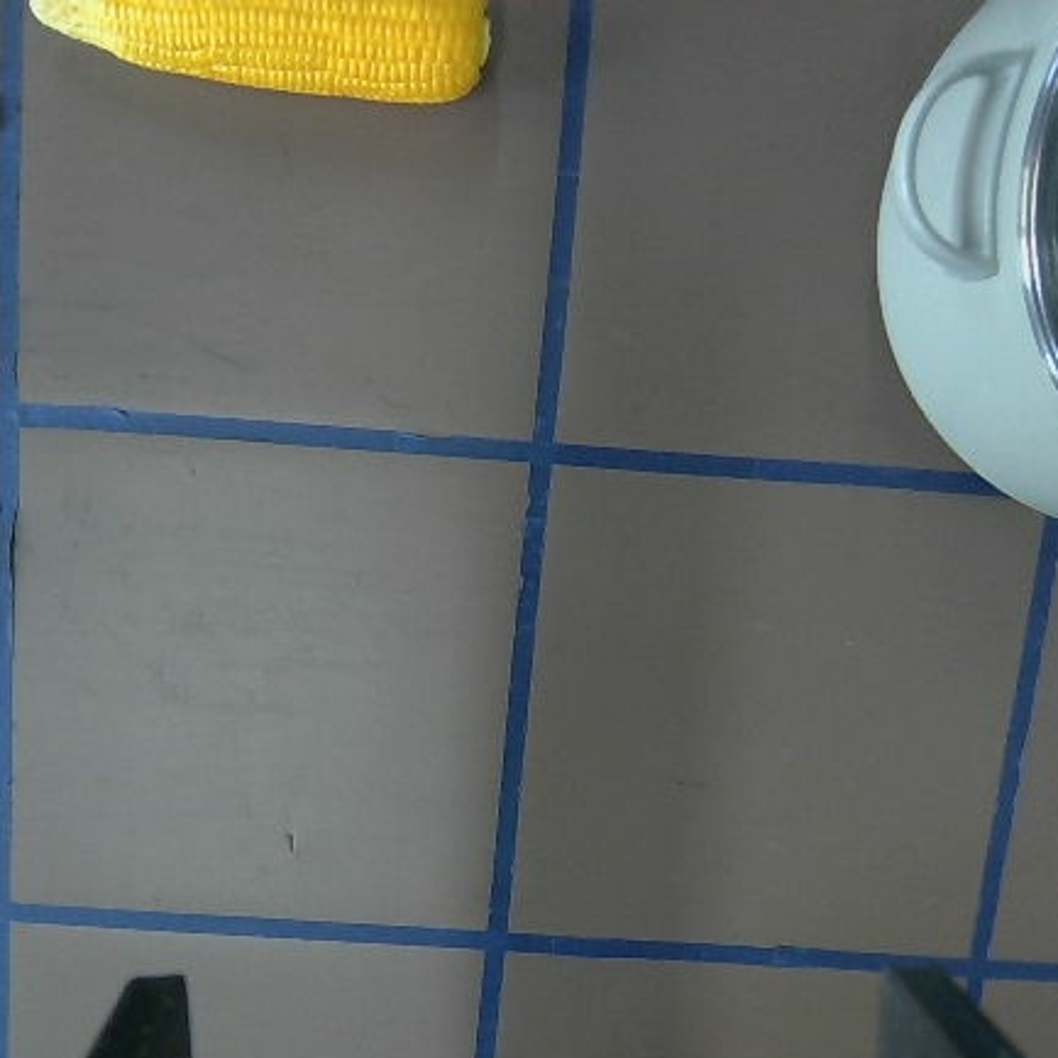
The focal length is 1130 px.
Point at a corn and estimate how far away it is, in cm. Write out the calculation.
Position in the image: (287, 37)
Edge pixels: (108, 52), (489, 52)
Size in pixels = 489 − 108 = 381 px
Actual size ≈ 15.4 cm
Depth = focal length × actual size / size in pixels = 1130 × 15.4 / 381 = 45.7 cm
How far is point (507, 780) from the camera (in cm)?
53.8
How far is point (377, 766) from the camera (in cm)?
53.6
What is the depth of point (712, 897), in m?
0.550
